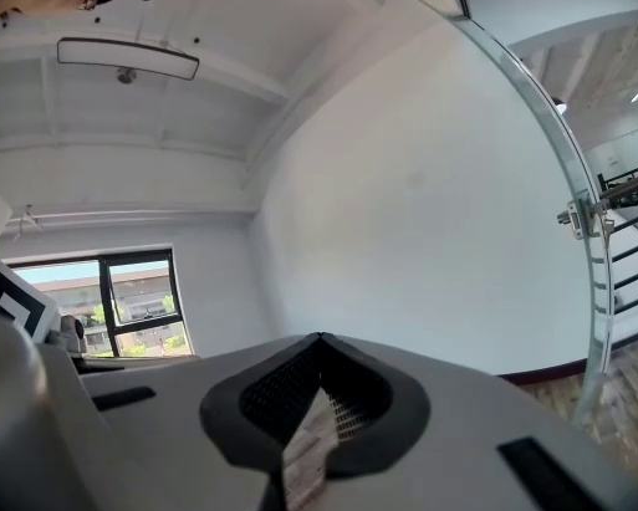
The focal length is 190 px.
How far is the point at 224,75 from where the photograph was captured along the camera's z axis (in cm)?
127.7

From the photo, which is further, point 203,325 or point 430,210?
point 203,325

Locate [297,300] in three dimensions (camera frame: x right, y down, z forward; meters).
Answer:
(-0.227, 0.483, 1.997)

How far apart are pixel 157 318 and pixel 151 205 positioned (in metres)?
1.430

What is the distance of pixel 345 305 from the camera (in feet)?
5.171

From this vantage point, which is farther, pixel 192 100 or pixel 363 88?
pixel 192 100

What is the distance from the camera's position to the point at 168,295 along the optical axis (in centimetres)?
210.1

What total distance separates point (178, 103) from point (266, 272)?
7.715 ft

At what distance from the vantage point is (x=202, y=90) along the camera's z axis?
145.0 cm

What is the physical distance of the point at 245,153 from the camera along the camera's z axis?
102.70 inches

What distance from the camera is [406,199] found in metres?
1.112

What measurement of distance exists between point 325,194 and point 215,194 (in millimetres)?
1648

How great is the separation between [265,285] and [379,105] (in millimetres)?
2292

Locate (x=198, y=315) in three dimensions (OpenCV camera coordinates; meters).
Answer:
(-1.405, 0.717, 1.961)

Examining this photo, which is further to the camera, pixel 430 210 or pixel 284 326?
pixel 284 326

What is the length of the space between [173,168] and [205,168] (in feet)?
1.450

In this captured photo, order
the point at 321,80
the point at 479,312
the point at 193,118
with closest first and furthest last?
the point at 479,312, the point at 321,80, the point at 193,118

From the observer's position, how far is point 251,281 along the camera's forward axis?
98.37 inches

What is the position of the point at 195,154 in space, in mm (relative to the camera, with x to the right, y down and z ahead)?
(-1741, -1380, 2146)

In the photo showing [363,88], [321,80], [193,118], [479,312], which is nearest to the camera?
[479,312]

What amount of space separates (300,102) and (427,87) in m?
1.451

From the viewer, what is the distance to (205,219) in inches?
83.44

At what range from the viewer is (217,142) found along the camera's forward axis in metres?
2.296
